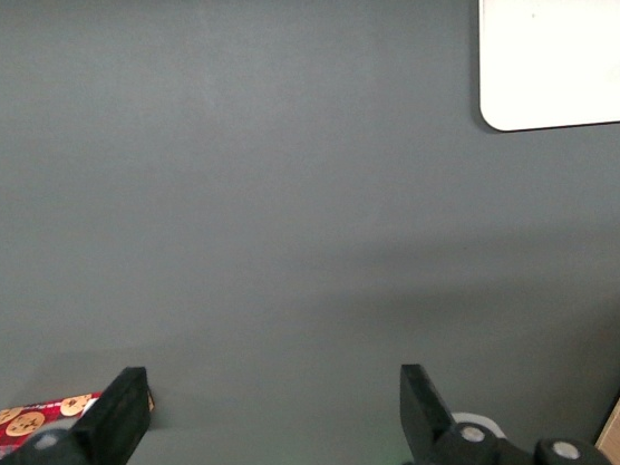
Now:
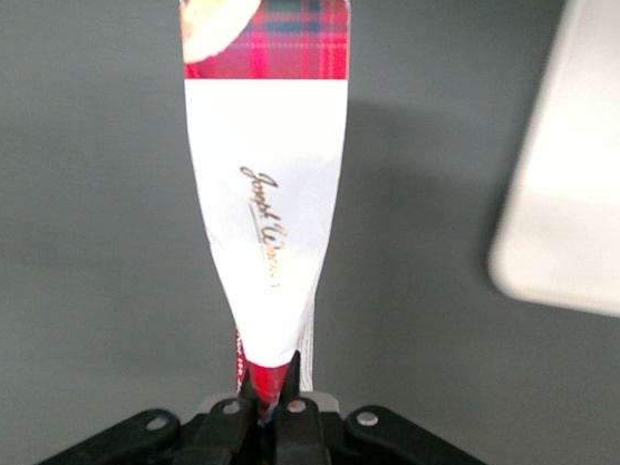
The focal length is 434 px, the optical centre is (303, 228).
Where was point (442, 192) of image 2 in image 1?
[439, 78]
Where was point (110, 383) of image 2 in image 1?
[258, 267]
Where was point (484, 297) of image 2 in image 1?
[485, 138]
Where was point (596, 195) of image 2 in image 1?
[532, 54]
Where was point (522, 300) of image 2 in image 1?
[509, 134]
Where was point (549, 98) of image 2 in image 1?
[486, 4]
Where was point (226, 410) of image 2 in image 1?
on the gripper
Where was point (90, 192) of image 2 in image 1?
[227, 136]
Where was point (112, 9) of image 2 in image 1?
[224, 22]
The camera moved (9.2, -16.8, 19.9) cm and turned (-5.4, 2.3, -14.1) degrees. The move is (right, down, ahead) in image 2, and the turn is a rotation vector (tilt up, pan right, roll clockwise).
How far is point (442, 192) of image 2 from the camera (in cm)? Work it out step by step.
In image 1: (439, 78)
Lens distortion: small
Without the rotation = (439, 78) rotated by (5.4, -2.3, 14.1) degrees = (462, 70)
Shift in y = 70 - 192 = -122 px
Pixels from centre = 70 - 228 = -158 px
Depth = (focal length × move down - pixels from centre × move ahead) / shift = (434 × (-16.8) - (-158) × 19.9) / (-122) = (-7291.2 - (-3144.2)) / (-122) = -4147 / (-122) = 34.0 cm
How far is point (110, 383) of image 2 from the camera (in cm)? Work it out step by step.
In image 1: (258, 267)
Lens distortion: small
Without the rotation = (258, 267) rotated by (5.4, -2.3, 14.1) degrees = (237, 212)
Shift in y = 212 - 383 = -171 px
Pixels from centre = 212 - 228 = -16 px
Depth = (focal length × move down - pixels from centre × move ahead) / shift = (434 × (-16.8) - (-16) × 19.9) / (-171) = (-7291.2 - (-318.4)) / (-171) = -6972.8 / (-171) = 40.8 cm
